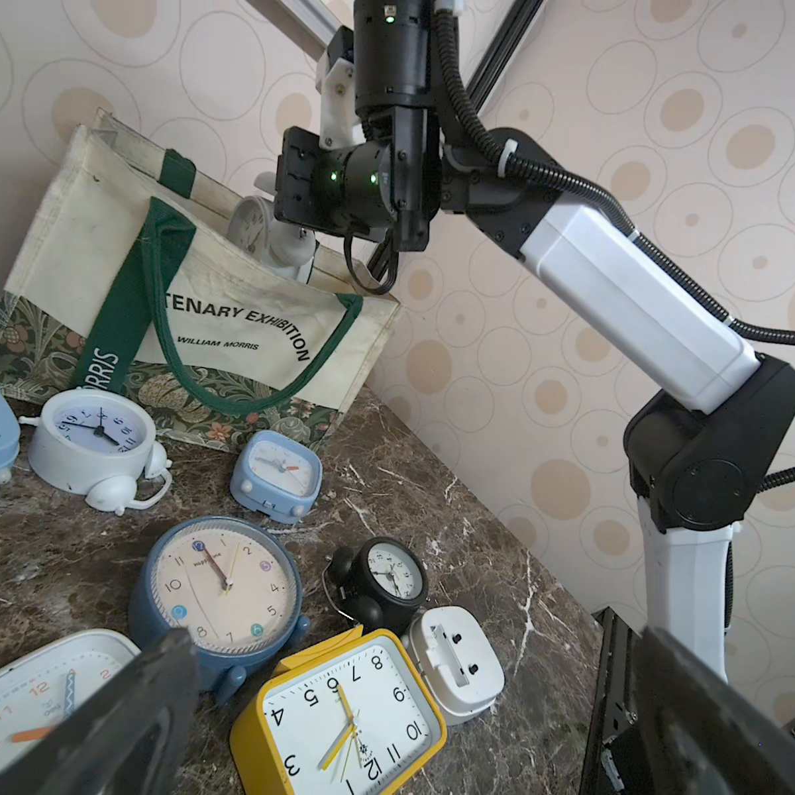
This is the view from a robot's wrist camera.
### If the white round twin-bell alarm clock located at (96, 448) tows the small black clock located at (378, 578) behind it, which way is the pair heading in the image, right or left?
left

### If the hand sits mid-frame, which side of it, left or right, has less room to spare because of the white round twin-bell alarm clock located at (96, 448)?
left

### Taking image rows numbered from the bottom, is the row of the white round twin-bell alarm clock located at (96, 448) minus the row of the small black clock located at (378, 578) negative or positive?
positive

